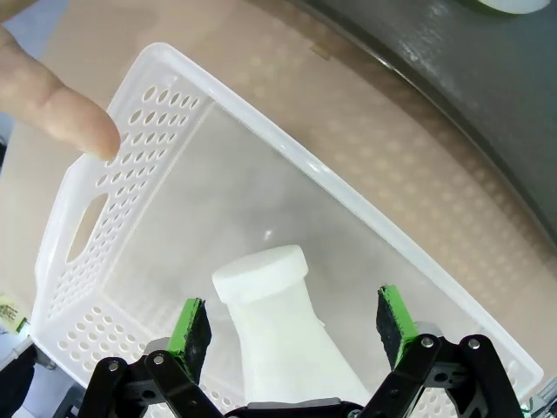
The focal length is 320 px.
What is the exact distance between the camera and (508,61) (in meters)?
0.146

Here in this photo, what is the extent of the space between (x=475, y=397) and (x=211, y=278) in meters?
0.176

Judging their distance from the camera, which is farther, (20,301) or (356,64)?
(20,301)

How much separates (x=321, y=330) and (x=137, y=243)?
0.138 metres

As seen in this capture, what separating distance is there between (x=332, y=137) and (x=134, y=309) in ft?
0.644

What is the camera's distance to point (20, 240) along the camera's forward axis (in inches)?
8.97

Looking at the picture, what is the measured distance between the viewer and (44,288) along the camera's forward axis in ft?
0.466

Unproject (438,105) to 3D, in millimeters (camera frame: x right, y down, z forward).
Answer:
(95, -63, 162)

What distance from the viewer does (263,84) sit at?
0.173 metres

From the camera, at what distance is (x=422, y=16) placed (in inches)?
5.82

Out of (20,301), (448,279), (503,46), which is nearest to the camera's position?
(448,279)

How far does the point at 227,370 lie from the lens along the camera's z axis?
236 mm

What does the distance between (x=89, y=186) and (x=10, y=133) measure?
17.7cm

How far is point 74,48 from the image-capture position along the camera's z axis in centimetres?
17.5

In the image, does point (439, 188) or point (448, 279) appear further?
point (439, 188)

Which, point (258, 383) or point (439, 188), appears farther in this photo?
point (439, 188)

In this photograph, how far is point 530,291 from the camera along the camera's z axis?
0.191 metres

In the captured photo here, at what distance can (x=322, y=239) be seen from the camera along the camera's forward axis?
0.195m

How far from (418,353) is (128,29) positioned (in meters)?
0.236

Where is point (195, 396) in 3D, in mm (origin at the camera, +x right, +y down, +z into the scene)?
(-23, 51, 75)

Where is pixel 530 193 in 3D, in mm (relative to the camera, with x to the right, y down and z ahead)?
(174, -13, 167)

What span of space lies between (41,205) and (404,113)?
0.925ft

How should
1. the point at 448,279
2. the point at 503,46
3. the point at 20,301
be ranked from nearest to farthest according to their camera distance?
the point at 448,279 → the point at 503,46 → the point at 20,301
